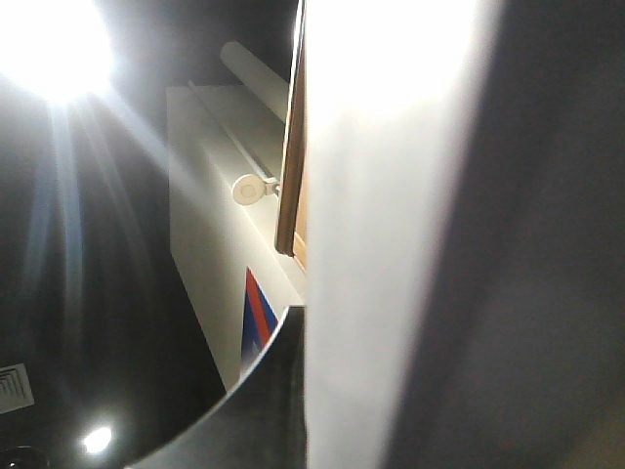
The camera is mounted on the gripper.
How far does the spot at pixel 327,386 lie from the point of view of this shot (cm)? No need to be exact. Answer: 6 cm
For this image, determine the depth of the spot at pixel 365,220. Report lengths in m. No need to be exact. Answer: 0.05 m
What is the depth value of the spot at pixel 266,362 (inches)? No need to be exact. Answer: 3 in
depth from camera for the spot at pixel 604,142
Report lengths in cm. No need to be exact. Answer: 4 cm
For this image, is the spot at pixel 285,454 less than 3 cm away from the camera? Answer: no
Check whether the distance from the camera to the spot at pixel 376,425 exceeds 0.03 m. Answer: yes
